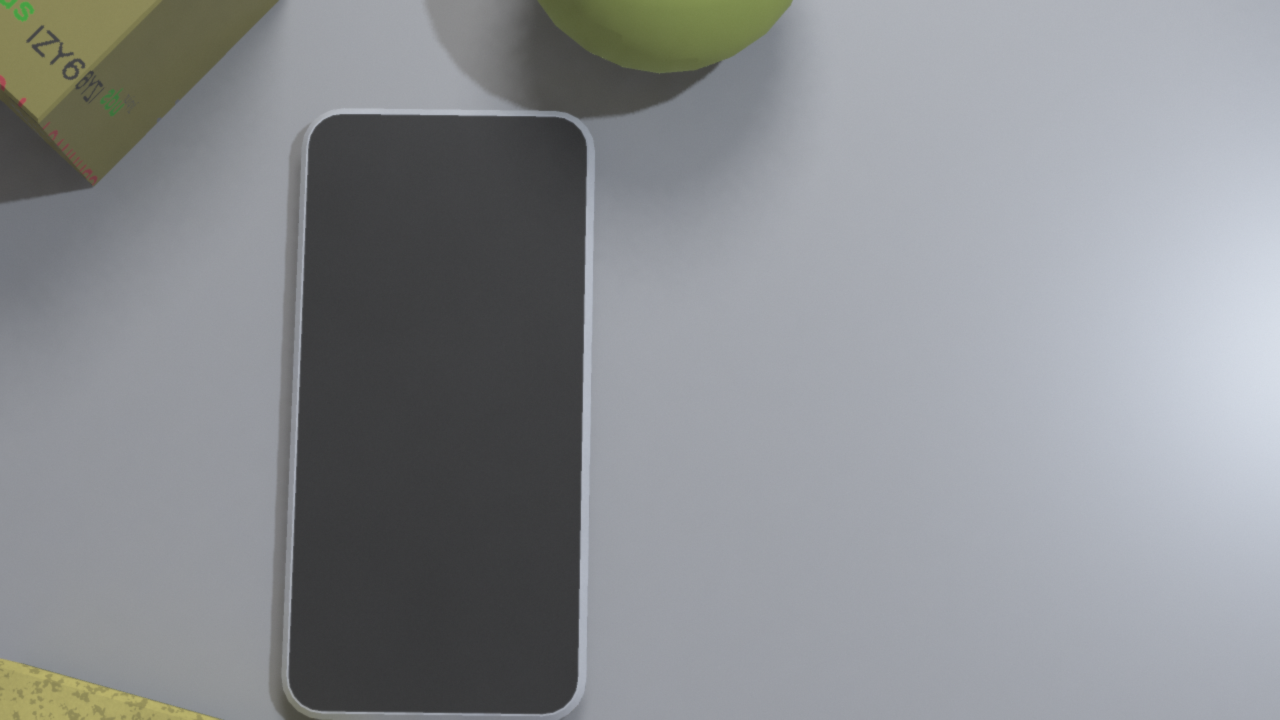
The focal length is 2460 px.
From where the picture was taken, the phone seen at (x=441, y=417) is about 0.63 m away.
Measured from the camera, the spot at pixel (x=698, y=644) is 0.63 m away.
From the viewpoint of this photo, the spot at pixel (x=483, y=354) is 0.64 m away.
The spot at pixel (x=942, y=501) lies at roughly 0.64 m from the camera.
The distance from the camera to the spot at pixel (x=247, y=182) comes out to 0.65 m.
